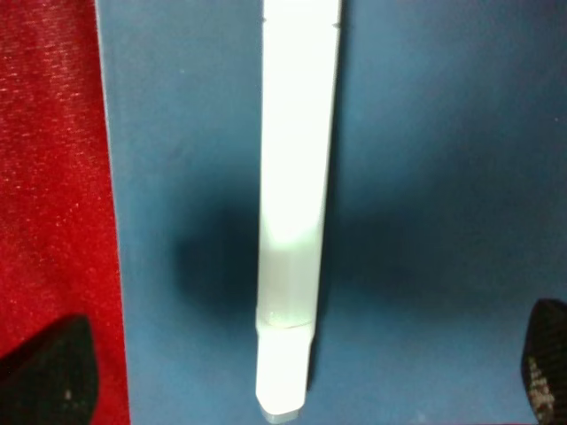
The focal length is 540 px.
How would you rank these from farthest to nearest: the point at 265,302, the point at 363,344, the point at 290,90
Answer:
the point at 363,344 → the point at 265,302 → the point at 290,90

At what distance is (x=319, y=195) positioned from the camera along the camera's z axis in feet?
0.48

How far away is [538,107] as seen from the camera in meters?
0.15

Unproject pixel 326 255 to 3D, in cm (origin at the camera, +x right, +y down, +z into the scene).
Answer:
(1.4, 1.4, 16.8)

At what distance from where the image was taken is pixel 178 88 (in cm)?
14.7

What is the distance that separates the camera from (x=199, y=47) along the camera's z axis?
14.3cm

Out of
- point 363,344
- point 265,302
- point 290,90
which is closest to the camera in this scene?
point 290,90

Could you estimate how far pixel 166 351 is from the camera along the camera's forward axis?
17.8cm

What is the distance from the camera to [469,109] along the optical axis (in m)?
0.15

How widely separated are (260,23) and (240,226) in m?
0.06

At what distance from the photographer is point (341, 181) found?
0.16m

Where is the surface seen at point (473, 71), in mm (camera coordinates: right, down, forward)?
(53, -38, 150)

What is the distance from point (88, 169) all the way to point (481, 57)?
0.12 m

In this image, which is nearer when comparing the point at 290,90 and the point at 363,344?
the point at 290,90

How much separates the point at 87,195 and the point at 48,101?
0.103ft

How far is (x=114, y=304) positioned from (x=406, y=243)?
102 millimetres

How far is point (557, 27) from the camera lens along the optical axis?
0.15m

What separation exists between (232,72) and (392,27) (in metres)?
0.04

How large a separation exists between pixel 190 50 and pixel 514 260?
0.12 meters

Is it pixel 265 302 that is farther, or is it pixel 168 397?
pixel 168 397

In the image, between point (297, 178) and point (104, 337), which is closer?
point (297, 178)

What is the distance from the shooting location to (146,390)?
7.20 inches

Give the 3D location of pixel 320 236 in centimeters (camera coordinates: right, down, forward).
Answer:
(1.1, 0.8, 15.2)
